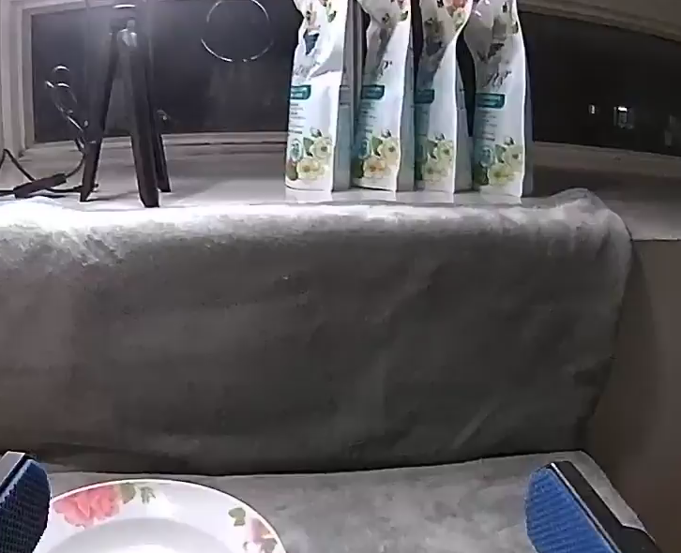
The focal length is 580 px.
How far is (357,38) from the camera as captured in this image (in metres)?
0.51

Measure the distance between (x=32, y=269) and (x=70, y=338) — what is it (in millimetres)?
56

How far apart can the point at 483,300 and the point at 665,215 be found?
29.2 centimetres

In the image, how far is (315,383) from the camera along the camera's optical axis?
0.41 meters

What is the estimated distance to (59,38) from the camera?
1.04 meters

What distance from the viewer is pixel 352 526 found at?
1.195 feet

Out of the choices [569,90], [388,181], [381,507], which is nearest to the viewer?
[381,507]

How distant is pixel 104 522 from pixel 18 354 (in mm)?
140

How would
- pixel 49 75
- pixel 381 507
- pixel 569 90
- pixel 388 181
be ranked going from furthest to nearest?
pixel 569 90 → pixel 49 75 → pixel 388 181 → pixel 381 507

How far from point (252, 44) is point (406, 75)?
684mm

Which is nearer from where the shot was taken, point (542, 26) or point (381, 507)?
point (381, 507)

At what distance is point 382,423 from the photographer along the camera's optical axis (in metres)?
0.43

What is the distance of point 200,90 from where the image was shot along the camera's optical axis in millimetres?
1127

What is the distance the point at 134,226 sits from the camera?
0.38 metres

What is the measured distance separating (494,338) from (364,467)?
0.14 metres

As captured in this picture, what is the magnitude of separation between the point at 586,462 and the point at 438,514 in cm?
14.8

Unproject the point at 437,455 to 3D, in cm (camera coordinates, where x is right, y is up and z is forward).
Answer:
(7.8, -13.9, 43.6)

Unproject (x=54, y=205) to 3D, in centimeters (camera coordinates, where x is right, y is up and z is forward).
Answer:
(-21.1, 5.5, 39.2)

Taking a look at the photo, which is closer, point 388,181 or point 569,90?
point 388,181

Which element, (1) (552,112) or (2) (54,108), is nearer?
(2) (54,108)

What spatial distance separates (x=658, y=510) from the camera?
19.91 inches

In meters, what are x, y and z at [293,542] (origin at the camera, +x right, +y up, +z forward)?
(-0.028, -0.172, 0.346)

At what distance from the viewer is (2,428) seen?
392 mm
